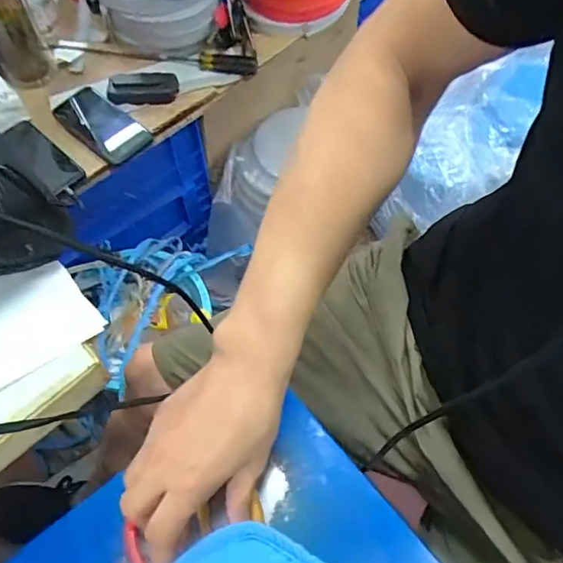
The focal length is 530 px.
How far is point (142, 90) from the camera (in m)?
0.81
